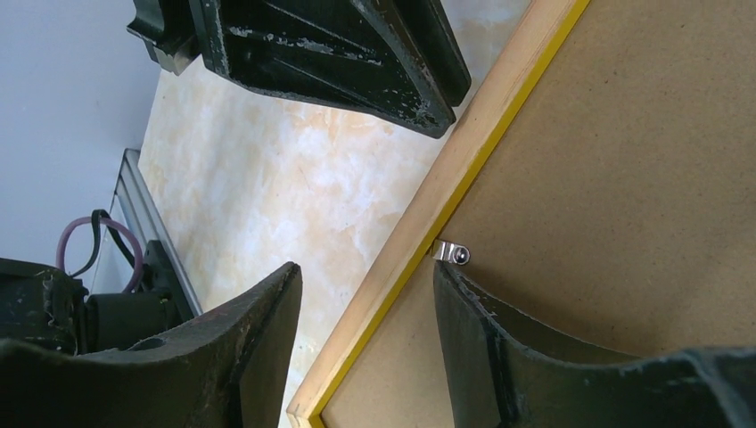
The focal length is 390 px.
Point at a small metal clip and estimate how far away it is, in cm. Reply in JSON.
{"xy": [447, 251], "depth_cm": 15.0}
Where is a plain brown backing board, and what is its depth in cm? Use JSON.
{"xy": [602, 220], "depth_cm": 11.5}
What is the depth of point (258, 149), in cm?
28.3
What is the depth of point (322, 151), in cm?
22.9
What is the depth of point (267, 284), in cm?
11.5
